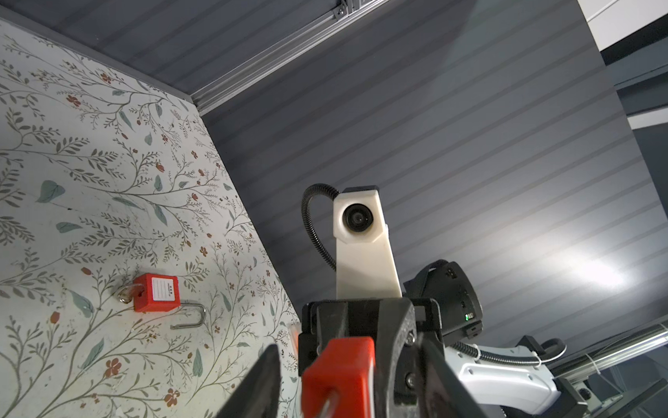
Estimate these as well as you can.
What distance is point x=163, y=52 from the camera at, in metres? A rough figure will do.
approximately 0.54 m

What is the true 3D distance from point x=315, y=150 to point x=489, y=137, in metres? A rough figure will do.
approximately 0.44 m

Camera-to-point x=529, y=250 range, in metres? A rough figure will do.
approximately 0.66 m

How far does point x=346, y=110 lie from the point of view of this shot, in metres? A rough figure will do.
approximately 0.68 m

